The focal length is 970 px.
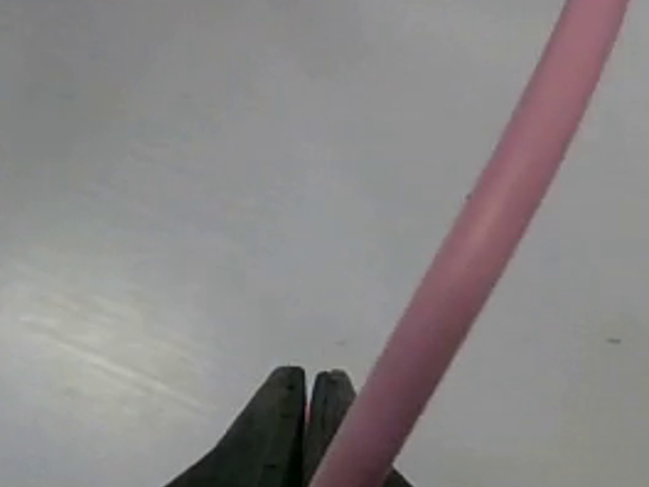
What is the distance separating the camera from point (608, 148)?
36.9 centimetres

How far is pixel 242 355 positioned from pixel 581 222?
5.33 inches

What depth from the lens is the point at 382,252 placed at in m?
0.35

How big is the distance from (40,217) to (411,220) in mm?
133

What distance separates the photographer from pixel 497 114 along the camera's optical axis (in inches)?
14.51

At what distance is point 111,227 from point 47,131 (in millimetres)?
43

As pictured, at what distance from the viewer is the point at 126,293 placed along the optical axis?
13.32 inches

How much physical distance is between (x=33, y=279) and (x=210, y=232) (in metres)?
0.06

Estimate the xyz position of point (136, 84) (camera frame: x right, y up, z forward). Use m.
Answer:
(-0.069, 0.058, 0.359)

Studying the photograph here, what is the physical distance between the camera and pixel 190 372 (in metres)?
0.33

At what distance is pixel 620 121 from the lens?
0.37 metres

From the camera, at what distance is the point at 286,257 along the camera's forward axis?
1.137 feet

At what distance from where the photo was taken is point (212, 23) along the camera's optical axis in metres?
0.37

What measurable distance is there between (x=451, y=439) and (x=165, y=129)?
151 millimetres

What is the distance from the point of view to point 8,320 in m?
0.33

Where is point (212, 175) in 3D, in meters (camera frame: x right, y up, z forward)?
(-0.040, 0.024, 0.352)

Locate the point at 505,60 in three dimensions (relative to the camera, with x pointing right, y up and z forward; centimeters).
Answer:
(7.0, 7.1, 37.5)
